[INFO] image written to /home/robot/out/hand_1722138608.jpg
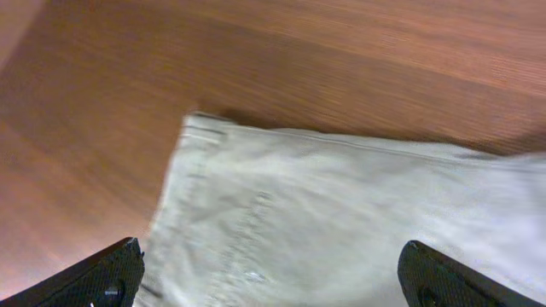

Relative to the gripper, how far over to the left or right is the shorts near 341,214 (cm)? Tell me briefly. Probably 6.6 centimetres to the right.
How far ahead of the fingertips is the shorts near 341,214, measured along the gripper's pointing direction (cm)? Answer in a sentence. The shorts near 341,214 are 14.2 centimetres ahead.
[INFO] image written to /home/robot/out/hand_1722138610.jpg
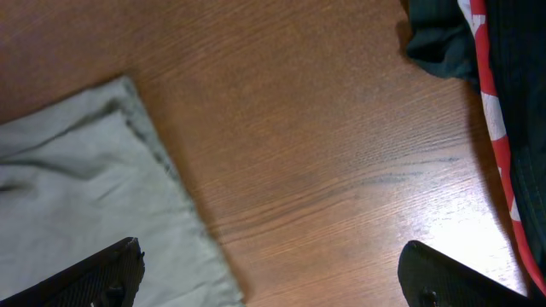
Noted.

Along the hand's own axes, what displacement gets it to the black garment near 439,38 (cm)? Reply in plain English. Roughly 13.6 centimetres to the right, 6.3 centimetres up and 17.0 centimetres forward.
